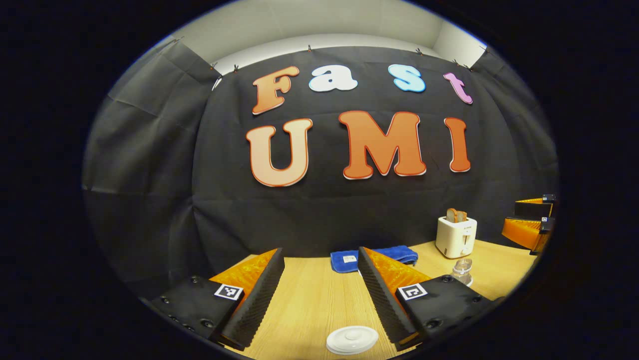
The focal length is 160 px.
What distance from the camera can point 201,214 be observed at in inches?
24.51

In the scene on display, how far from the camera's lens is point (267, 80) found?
2.311ft

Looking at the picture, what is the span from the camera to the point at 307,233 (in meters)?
0.674

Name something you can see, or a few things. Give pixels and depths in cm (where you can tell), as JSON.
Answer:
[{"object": "white round teacup lid", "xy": [352, 340]}, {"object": "white toaster", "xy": [456, 236]}, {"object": "folded blue towel", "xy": [397, 254], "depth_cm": 51.8}]

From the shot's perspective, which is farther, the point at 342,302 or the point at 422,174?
the point at 422,174

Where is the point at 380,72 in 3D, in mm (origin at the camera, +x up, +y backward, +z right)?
(676, -616, 331)

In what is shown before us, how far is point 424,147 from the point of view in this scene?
1.846 feet

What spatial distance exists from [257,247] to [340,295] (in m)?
0.503

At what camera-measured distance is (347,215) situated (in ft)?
2.119

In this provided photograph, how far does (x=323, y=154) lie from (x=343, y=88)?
15.33 inches

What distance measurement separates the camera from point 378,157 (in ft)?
1.970

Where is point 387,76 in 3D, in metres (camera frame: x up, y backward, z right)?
(0.641, -0.609, 0.363)

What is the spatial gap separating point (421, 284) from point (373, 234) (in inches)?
24.83

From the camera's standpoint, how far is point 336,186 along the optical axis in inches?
25.33

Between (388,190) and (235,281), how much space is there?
63.3 centimetres

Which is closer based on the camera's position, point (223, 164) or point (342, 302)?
point (342, 302)

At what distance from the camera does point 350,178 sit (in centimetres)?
62.9
